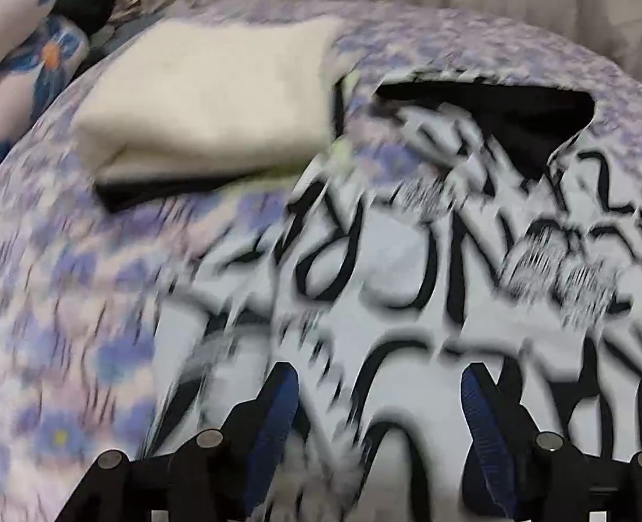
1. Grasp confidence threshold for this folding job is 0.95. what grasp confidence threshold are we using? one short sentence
The grasp confidence threshold is 0.95.
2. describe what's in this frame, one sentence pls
A two-fingered gripper is over a black and white patterned garment or cloth spread on a floral cover, with a folded cream fabric item behind it.
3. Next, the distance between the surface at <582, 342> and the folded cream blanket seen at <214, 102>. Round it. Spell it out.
Thirty-five centimetres.
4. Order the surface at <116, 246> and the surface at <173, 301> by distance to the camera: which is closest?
The surface at <173, 301>.
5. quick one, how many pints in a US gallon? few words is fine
8 US pints
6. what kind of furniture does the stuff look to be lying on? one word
Bed
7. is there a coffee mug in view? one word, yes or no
No
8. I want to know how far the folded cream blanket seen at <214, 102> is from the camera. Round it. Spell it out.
Twenty-nine centimetres.
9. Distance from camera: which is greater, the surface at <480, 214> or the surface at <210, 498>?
The surface at <480, 214>.
